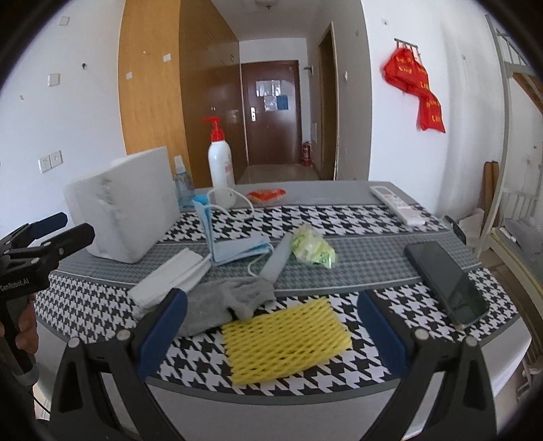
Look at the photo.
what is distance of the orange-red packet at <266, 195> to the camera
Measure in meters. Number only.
0.438
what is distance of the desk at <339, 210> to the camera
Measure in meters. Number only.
0.408
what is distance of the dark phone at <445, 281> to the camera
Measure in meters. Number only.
0.198
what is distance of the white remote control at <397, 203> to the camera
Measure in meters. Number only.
0.386
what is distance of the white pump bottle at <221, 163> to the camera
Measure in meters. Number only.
0.388
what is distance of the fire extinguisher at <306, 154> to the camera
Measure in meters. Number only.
3.517
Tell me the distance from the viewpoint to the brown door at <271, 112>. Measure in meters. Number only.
3.311
